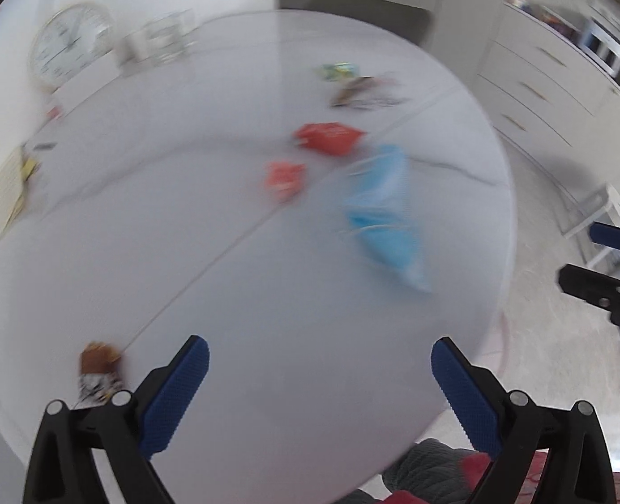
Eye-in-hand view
Taking the surface at (211,376) as the reference, the surface at (138,207) is farther away by 3.0 inches.
From the viewpoint of this photo, the surface at (486,127) is 14.4 inches away.
Seen from the camera, the white oval table at (280,325) lies at a depth of 9.0 inches.
In camera coordinates, the surface at (459,72) has a depth of 55.2 inches.
Of the brown snack wrapper at (99,365) and the surface at (432,237), nearest the camera position is the brown snack wrapper at (99,365).
The camera is separated from the surface at (473,216) by 11.1 inches.
The depth of the surface at (327,340) is 8.8 inches.
